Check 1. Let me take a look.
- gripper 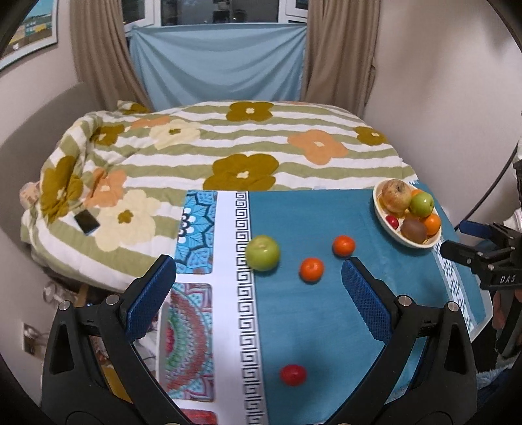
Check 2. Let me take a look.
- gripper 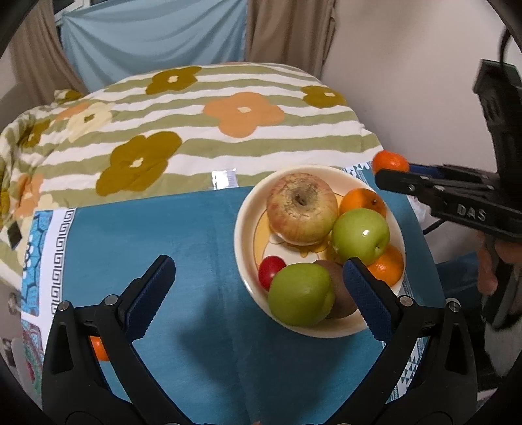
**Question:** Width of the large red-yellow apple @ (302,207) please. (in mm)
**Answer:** about 68 millimetres

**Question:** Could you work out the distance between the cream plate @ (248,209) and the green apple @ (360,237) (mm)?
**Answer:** about 112 millimetres

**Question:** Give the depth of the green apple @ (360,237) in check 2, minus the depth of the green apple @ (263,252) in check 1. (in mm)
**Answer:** -124 millimetres

